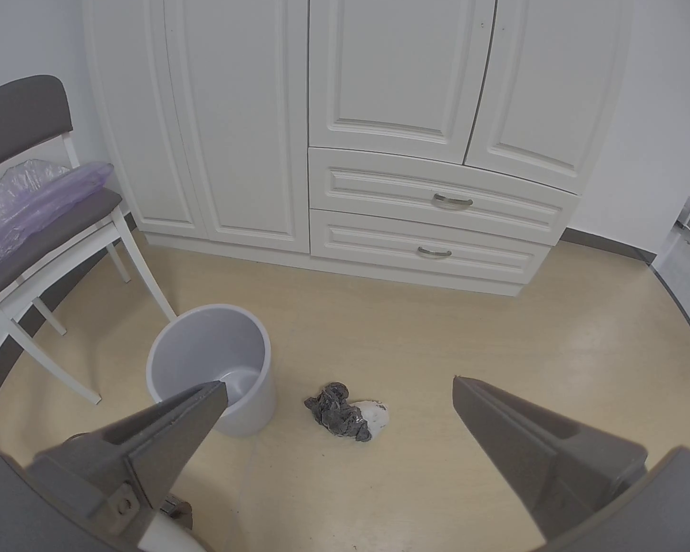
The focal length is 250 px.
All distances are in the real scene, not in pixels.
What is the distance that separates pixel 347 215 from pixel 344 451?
0.61 meters

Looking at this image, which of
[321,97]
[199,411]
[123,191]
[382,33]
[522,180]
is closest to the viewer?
[199,411]

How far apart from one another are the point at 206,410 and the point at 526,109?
742 millimetres

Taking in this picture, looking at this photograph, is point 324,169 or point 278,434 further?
point 324,169

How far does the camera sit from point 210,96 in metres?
0.50

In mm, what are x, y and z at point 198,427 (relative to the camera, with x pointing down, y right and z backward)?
(52, -48, -68)

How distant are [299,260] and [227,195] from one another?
33.4 centimetres

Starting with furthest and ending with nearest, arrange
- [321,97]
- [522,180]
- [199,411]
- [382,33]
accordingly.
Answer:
[522,180] > [321,97] > [382,33] > [199,411]

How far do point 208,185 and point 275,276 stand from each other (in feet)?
1.26

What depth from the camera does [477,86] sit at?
42.5 centimetres

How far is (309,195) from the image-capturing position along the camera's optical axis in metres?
0.68

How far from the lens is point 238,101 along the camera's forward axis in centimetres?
50.8

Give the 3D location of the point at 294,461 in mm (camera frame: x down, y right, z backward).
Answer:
(404, -105, -458)

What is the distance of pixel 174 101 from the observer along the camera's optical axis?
504mm

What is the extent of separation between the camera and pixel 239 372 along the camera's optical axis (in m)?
0.58

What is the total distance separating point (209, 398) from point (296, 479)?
526 mm

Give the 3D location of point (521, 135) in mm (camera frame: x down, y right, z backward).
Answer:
(-338, 440, -477)

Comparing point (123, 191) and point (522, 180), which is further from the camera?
point (123, 191)

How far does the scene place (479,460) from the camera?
0.47 m

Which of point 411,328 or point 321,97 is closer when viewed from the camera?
point 321,97

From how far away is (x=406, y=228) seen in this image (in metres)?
0.71

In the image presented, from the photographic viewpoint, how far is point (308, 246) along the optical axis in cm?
81.5

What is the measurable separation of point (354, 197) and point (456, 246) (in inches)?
13.78
